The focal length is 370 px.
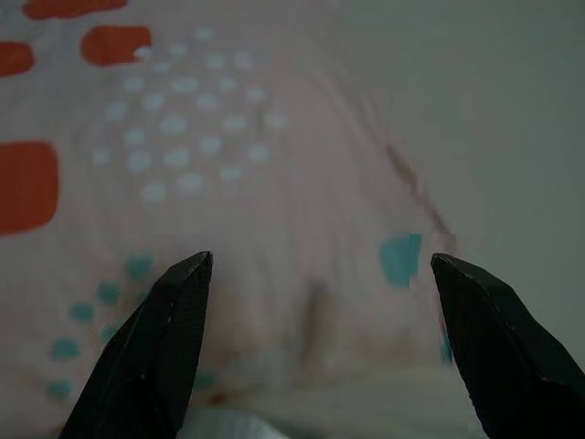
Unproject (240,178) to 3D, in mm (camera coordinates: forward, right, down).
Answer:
(220, -30, -20)

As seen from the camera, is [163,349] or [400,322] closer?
[163,349]

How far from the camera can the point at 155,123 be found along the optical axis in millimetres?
225

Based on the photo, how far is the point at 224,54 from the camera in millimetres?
249

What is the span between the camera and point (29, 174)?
20.5 centimetres

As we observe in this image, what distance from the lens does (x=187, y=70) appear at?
0.794ft

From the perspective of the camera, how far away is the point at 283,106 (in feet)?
0.794

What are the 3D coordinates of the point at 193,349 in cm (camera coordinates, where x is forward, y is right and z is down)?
(9.2, -2.4, 3.4)

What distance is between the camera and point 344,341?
0.709 ft

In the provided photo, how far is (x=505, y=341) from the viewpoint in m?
0.075

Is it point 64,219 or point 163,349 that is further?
point 64,219

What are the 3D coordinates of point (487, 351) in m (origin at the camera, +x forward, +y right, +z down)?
(0.082, 0.043, 0.031)

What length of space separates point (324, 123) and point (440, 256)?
152 millimetres

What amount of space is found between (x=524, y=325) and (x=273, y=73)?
218 mm

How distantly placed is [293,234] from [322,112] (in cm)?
8.7

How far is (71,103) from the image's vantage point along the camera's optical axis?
0.225 metres

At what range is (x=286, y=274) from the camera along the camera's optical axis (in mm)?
211

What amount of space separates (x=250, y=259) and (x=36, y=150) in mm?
136

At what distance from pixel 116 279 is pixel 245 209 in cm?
7.8

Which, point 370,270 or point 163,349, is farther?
point 370,270

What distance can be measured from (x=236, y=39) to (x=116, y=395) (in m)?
0.243
